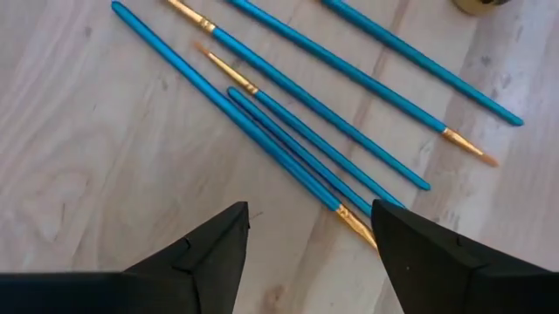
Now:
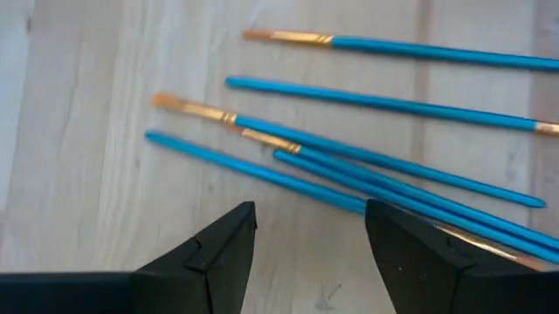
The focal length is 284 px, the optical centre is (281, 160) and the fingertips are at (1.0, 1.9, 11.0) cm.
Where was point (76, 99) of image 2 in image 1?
out of view
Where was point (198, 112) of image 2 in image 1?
[175, 6]
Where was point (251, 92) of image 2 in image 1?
[233, 9]
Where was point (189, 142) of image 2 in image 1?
[154, 32]
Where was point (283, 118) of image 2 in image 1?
[258, 46]
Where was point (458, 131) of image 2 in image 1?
[393, 114]
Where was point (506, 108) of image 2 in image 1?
[431, 109]
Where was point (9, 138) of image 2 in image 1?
out of view
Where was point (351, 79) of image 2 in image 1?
[328, 38]
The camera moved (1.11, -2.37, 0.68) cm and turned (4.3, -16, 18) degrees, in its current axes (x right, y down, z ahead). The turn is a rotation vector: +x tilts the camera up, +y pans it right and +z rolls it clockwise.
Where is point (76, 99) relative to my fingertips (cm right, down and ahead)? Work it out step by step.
Same point in image 1: out of view, so can't triangulate
Depth ≈ 13.9 cm
Right of the camera ≈ -10.2 cm
Down from the camera ≈ -3.0 cm
From the fingertips = (right, down, depth) - fingertips = (-10.2, -3.0, 13.9) - (1.0, 1.9, 11.0) = (-11.2, -4.9, 2.9) cm
If I closed now, would that point be between the fingertips? no
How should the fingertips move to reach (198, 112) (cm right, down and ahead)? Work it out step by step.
Same point in image 1: (175, 6)
Lens distortion: small
With the camera's turn undone = (175, 6) rotated by (-4.3, 16, -18) degrees = (226, 67)
Parallax in y = 67 - 112 = -45 px
Pixels from centre = 67 - 160 = -93 px
Depth = (focal length · move down - pixels from centre · move ahead) / parallax = (284 · (-2.37) - (-93) · 0.68) / (-45) = (-673.08 - (-63.24)) / (-45) = -609.84 / (-45) = 13.6 cm
Right of the camera = (x - centre x) · depth / focal length = (198 - 281) · 13.6 / 284 = -4.0 cm
Down from the camera = (y - centre y) · depth / focal length = (112 - 160) · 13.6 / 284 = -2.3 cm
From the fingertips = (right, down, depth) - fingertips = (-4.0, -2.3, 13.6) - (1.0, 1.9, 11.0) = (-5.0, -4.2, 2.6) cm
If I closed now, would that point be between the fingertips? no
